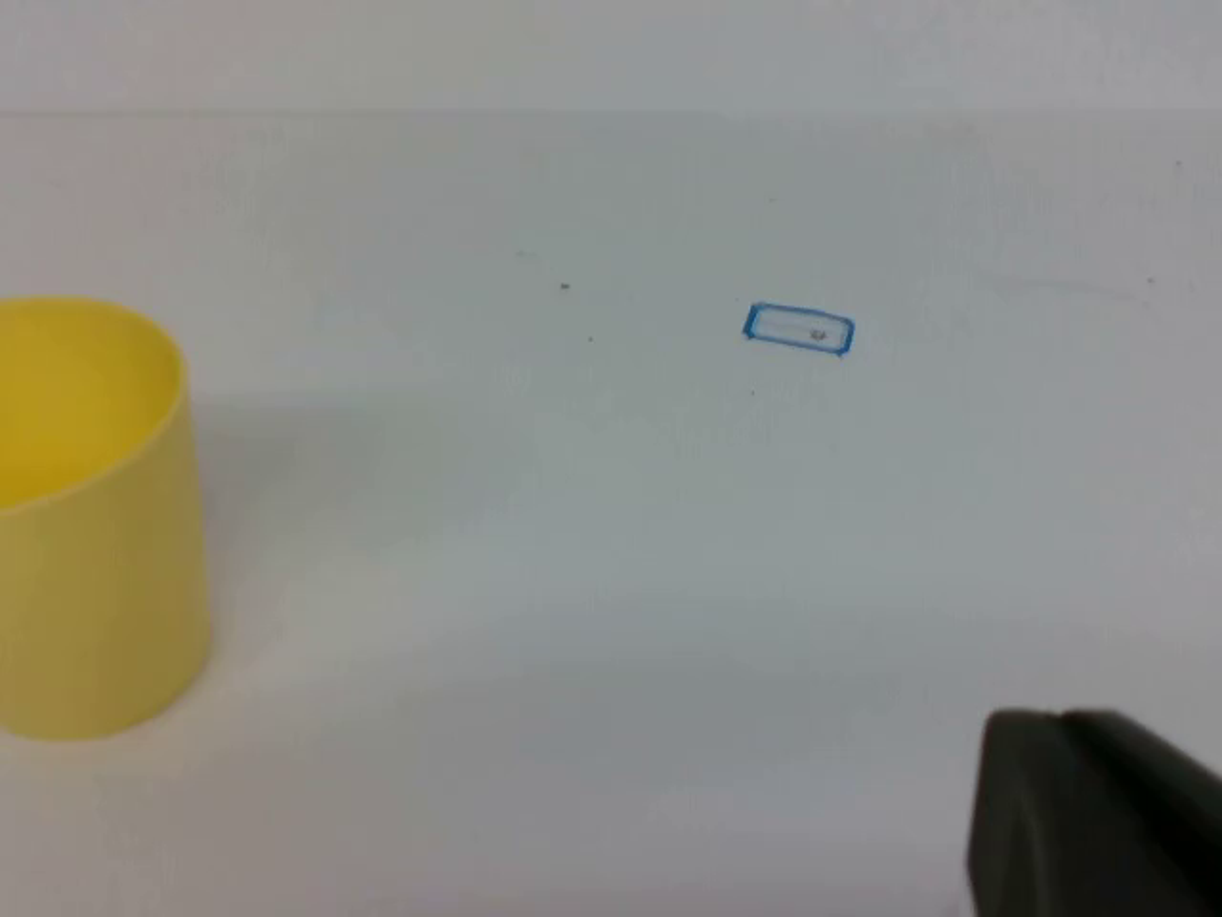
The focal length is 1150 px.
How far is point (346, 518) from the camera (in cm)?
31.5
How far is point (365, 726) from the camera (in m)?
0.266
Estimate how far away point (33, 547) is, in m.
0.224
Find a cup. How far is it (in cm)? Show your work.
Location: (104, 591)
Edges: (105, 302), (105, 734)
Size in the image = 734 − 302 = 432 px
True size ≈ 9.9 cm
Depth = focal length × true size ÷ size in the image = 1150 × 9.9 ÷ 432 = 26.4 cm
